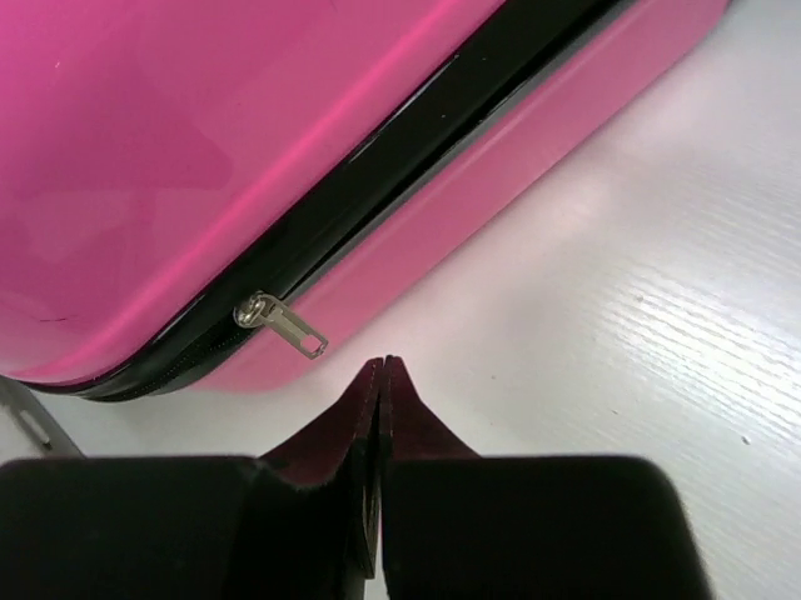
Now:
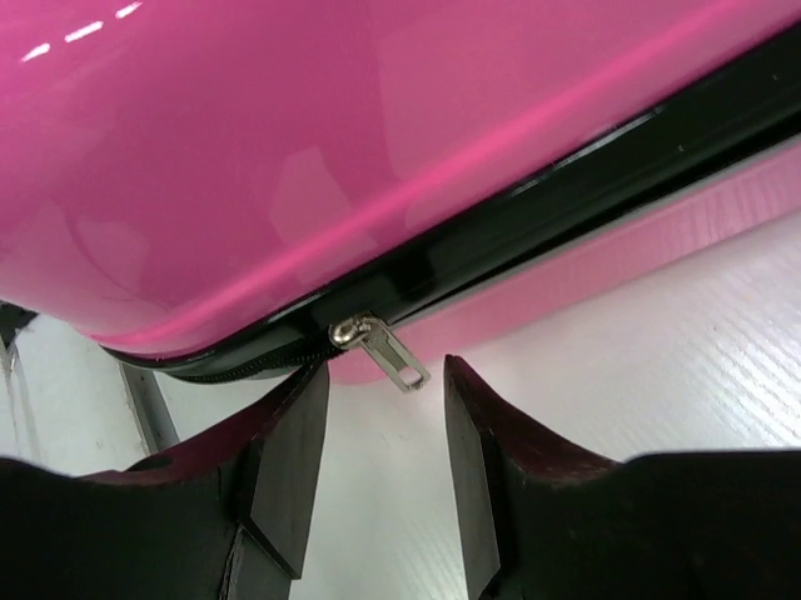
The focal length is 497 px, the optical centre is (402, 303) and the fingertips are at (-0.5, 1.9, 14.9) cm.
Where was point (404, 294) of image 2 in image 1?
[283, 267]
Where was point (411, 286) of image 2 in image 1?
[286, 260]
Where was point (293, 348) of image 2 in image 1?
[210, 335]
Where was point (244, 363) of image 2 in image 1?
[173, 360]
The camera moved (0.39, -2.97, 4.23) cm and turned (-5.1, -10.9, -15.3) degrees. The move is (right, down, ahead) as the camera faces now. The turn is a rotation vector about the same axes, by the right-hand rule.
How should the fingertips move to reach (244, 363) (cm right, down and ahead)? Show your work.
In image 1: (173, 360)
Lens distortion: small
Corrected for the turn = (173, 360) rotated by (5.1, 10.9, 15.3) degrees = (278, 268)
Parallax in y = 268 − 363 = -95 px
Pixels from centre = 268 − 303 = -35 px
Depth = (focal length × move down − pixels from centre × move ahead) / parallax = (497 × (-2.97) − (-35) × 4.23) / (-95) = (-1476.09 − (-148.05)) / (-95) = -1328.04 / (-95) = 14.0 cm
Right of the camera = (x − centre x) × depth / focal length = (244 − 402) × 14.0 / 497 = -4.5 cm
Down from the camera = (y − centre y) × depth / focal length = (363 − 303) × 14.0 / 497 = 1.7 cm
Offset = (right, down, depth) − fingertips = (-4.5, 1.7, 14.0) − (-0.5, 1.9, 14.9) = (-4.0, -0.2, -0.9) cm
Between the fingers? maybe
